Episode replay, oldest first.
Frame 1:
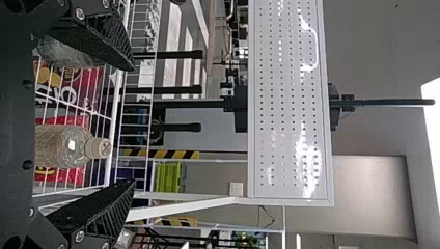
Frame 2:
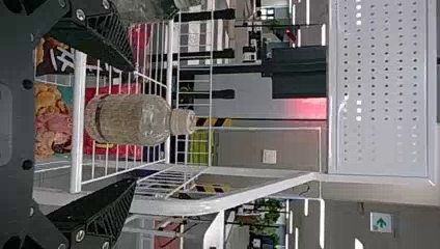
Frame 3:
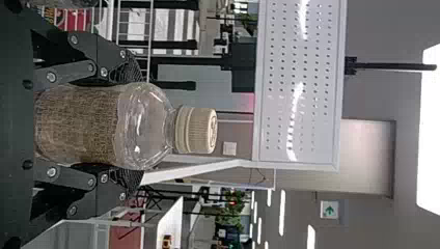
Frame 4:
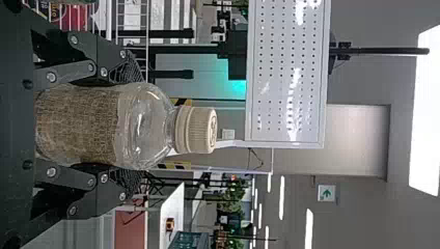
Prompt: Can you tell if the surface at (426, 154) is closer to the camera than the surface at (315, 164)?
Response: yep

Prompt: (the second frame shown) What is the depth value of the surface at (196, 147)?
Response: Depth: 1.84 m.

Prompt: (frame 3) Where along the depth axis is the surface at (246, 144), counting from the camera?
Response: Around 2.11 m.

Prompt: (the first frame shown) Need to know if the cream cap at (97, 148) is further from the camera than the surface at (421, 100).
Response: nope

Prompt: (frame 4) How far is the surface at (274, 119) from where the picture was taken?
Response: Roughly 0.54 m from the viewpoint.

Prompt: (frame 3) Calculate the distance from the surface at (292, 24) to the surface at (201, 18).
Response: Just about 6.16 m.

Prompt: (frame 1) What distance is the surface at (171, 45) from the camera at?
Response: The camera is 3.61 m from the surface at (171, 45).

